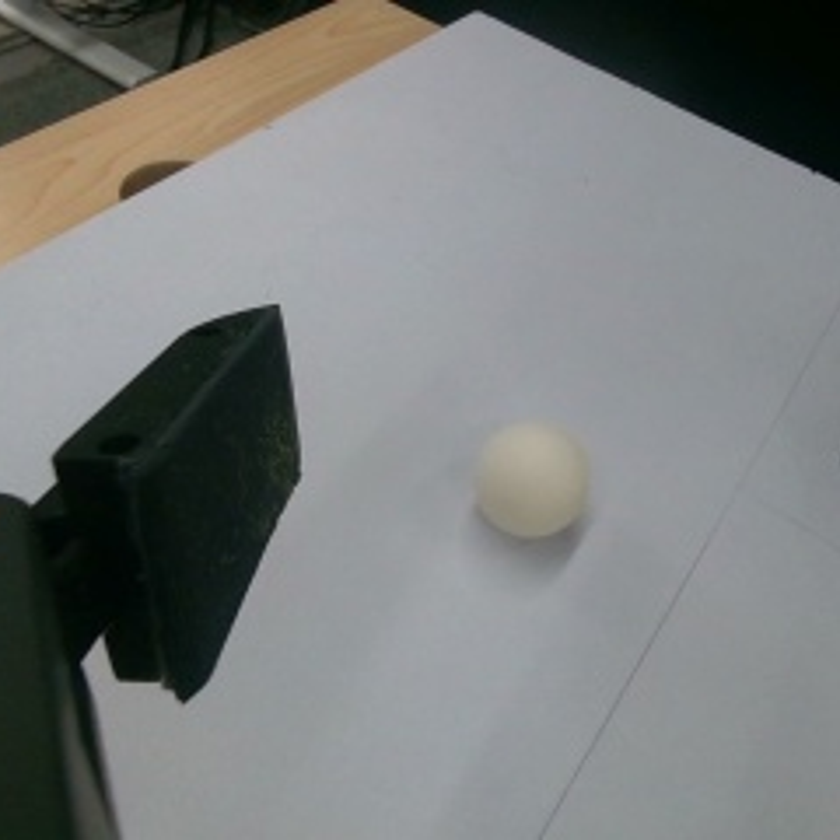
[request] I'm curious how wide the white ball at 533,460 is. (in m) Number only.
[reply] 0.036
